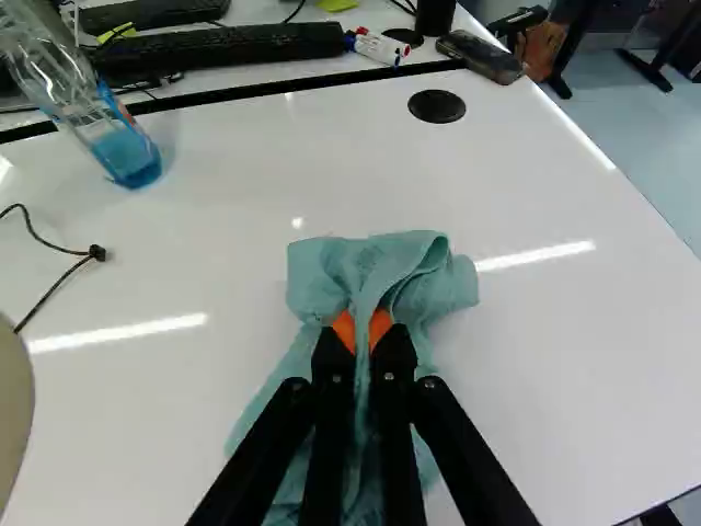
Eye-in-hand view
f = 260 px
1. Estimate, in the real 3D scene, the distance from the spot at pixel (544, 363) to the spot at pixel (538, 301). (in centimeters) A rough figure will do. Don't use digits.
Six centimetres.
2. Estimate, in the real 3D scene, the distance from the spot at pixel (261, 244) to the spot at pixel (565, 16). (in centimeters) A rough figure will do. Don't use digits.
Two hundred fifty-nine centimetres.
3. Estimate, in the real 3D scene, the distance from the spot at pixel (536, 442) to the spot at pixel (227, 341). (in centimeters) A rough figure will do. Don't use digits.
Twenty-seven centimetres.
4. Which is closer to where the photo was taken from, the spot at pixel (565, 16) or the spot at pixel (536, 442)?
The spot at pixel (536, 442).
